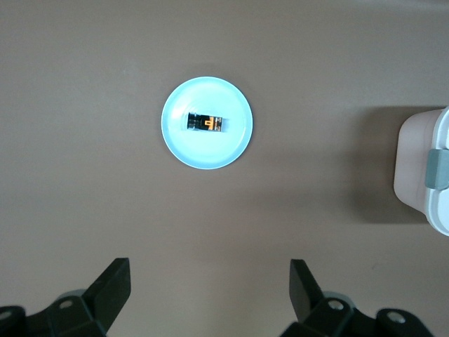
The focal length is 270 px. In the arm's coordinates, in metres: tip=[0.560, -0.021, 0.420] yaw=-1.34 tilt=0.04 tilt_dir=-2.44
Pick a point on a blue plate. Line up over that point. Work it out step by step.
Blue plate: at (211, 96)
Where the gripper would land: (218, 176)
Error right in the image ~ -0.010 m
Error up in the image ~ 0.166 m
Image right, in the arm's axes = (cos(yaw), sin(yaw)) = (cos(-1.34), sin(-1.34)) = (0.229, -0.973)
Image up, in the arm's axes = (-sin(yaw), cos(yaw)) = (0.973, 0.229)
Move = error right * image right + error up * image up = -0.010 * (0.229, -0.973) + 0.166 * (0.973, 0.229) = (0.159, 0.048) m
Goal = tip + move = (0.560, -0.021) + (0.159, 0.048) = (0.719, 0.027) m
Length of the move = sqrt(0.159**2 + 0.048**2) = 0.166 m
Lined up already (within 0.02 m)? 0.166 >= 0.02, so no
